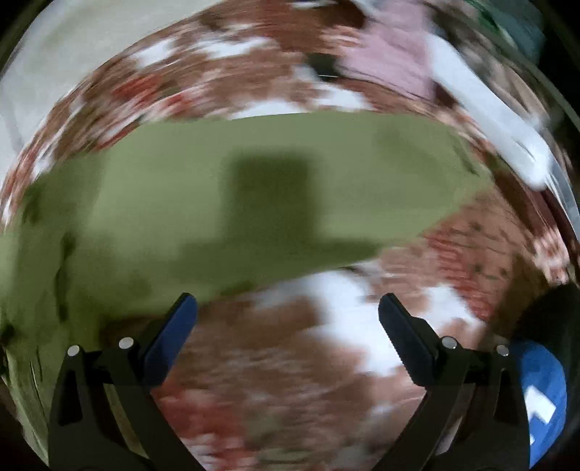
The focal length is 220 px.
What's the distance to the spot at (196, 71) from the camera position?
A. 333.9 centimeters B. 70.7 centimeters C. 153.7 centimeters D. 32.6 centimeters
-> D
Please report the distance between the lens and the spot at (222, 220).
A. 22.3 centimeters B. 7.4 centimeters C. 12.8 centimeters
-> A
How much distance separates the camera from the spot at (338, 117)?
A. 42.5 centimeters B. 63.0 centimeters C. 28.7 centimeters
-> C
For this image, is the spot at (260, 401) less than 10 centimeters away from the camera?
A. No B. Yes
-> A
Roughly how far is the spot at (196, 71) from the spot at (152, 74) in the actual scene?
A. 11.7 centimeters B. 6.3 centimeters C. 3.4 centimeters D. 21.7 centimeters
-> A
Can you tell if the spot at (152, 74) is closer to the camera than the spot at (148, 153)?
A. No B. Yes
-> A
